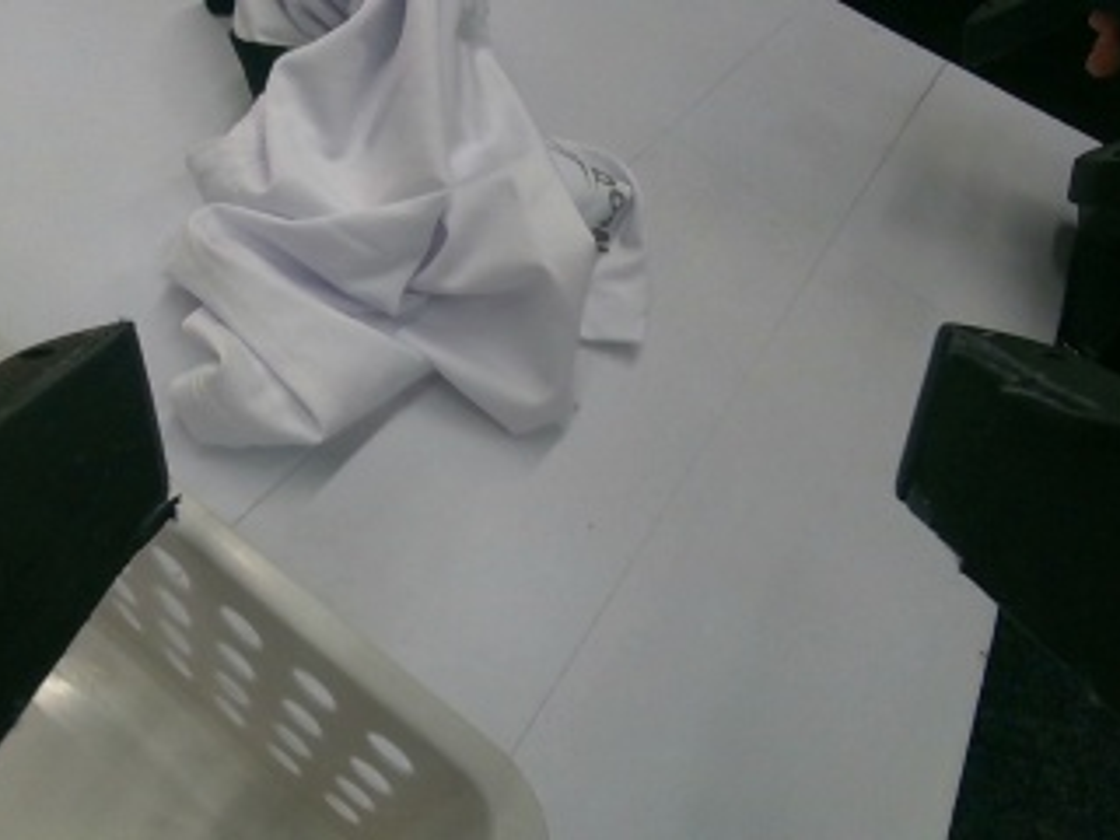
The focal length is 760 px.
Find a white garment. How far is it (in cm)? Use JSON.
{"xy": [386, 260], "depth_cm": 21.9}
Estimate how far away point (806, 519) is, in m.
0.253
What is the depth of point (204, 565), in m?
0.113
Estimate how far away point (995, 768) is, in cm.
21.8
